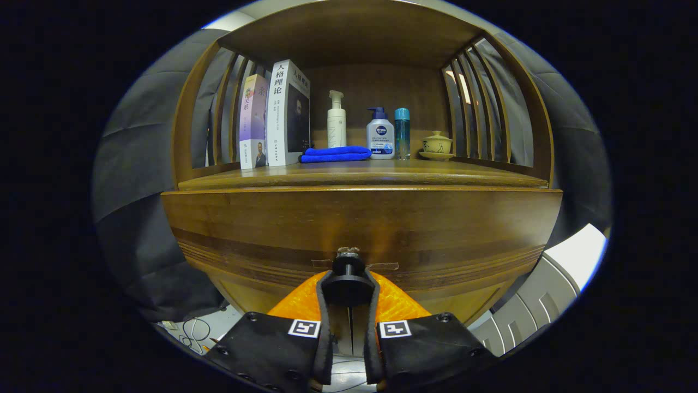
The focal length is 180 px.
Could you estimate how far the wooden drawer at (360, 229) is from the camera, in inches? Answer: Somewhere near 6.0 in.
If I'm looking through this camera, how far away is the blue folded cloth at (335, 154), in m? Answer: 0.324 m.
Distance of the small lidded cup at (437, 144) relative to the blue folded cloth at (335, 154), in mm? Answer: Looks like 235 mm.
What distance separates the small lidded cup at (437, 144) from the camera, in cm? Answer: The depth is 35.8 cm.
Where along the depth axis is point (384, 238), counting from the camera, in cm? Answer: Point (384, 238) sits about 15.3 cm away.
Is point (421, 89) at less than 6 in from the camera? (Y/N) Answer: N.
